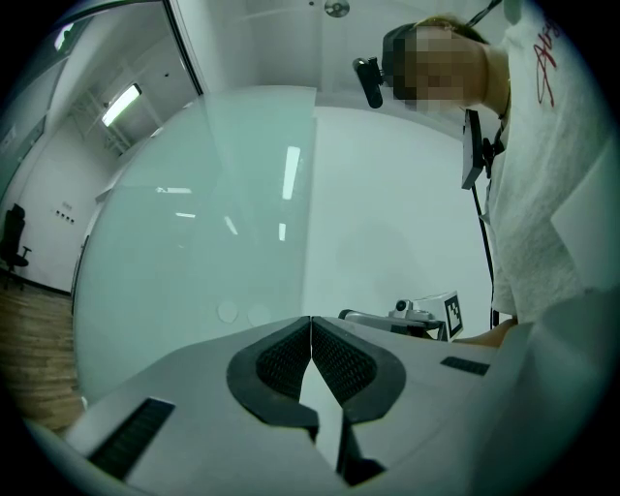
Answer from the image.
(1) How far is the spot at pixel 246,344 located from the spot at pixel 327,369, in inches? Leave out the unit.
Solution: 2.3
(2) the depth at the spot at pixel 246,344, in inches? Leave out the unit.
Solution: 2.5
(3) What depth would a depth sensor at the camera report for the spot at pixel 327,369, in inches? Leave out the unit.
Solution: 3.2
(4) Can you tell how far the spot at pixel 282,330 is from the camera, in inches? Leave out the unit.
Solution: 3.3
